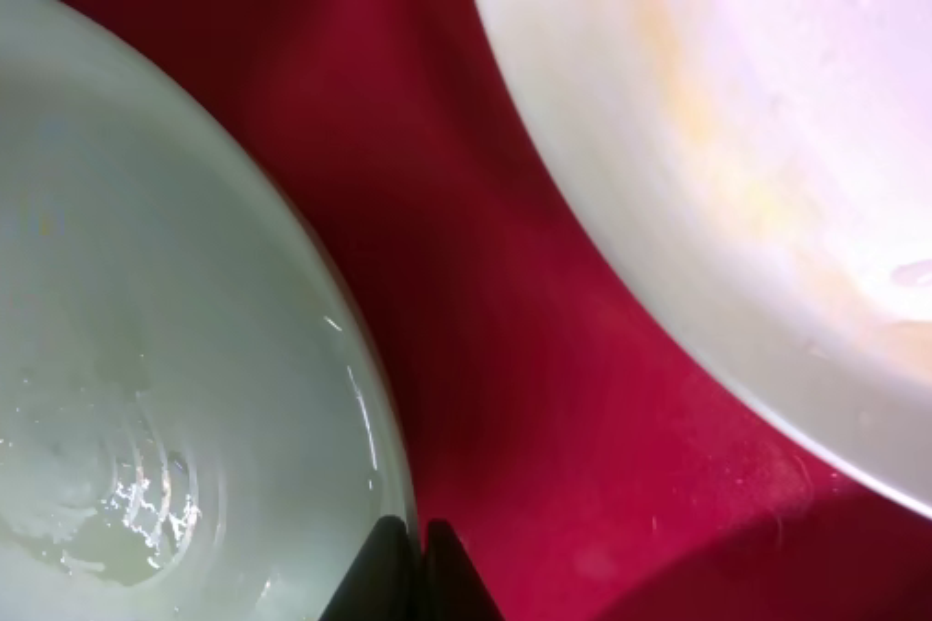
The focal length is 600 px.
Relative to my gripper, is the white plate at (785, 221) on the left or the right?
right
